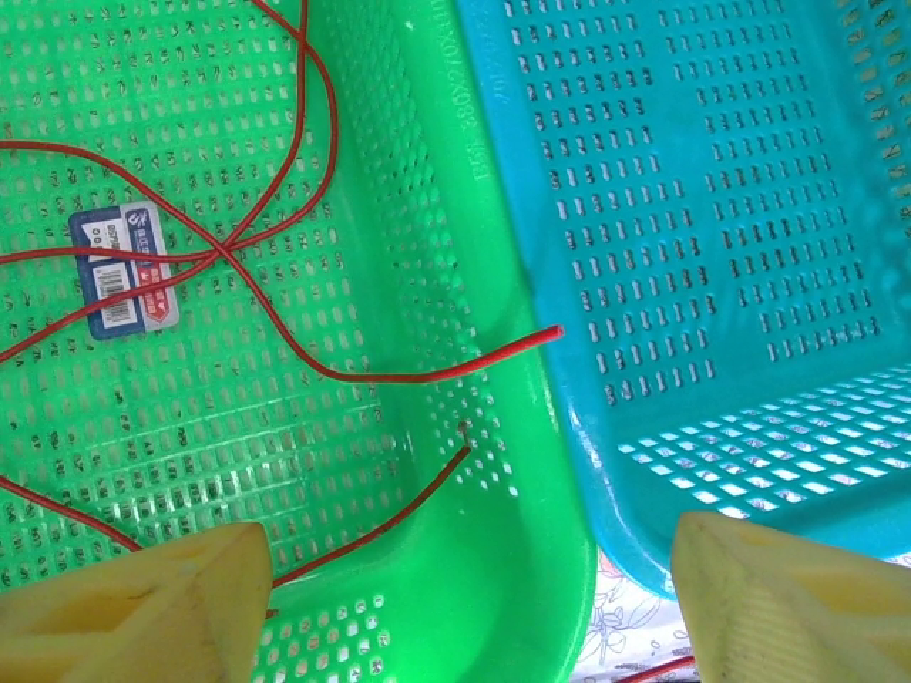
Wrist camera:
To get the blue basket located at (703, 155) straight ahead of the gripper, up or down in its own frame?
Up.
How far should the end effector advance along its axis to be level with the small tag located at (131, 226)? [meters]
0.158 m.
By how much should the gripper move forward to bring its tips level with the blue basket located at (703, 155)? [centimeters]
22.7 cm.
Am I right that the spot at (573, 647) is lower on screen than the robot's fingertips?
Yep.
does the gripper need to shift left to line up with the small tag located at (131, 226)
Yep.
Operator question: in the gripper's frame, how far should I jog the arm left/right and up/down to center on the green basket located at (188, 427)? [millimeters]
Left: 115 mm, then down: 59 mm.
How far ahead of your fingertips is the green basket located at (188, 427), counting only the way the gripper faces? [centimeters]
12.0 cm.
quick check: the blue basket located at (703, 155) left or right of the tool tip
Right.
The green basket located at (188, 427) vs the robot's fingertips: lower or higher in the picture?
Higher.
